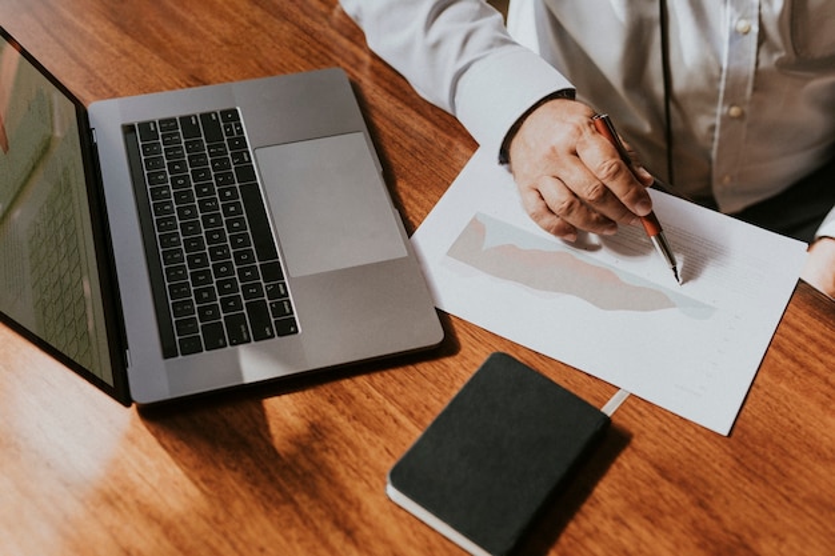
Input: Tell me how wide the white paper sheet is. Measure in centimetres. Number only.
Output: 17.0
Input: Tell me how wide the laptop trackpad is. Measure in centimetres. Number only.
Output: 13.6
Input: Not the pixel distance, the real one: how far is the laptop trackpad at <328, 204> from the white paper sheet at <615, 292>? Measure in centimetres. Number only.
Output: 27.4
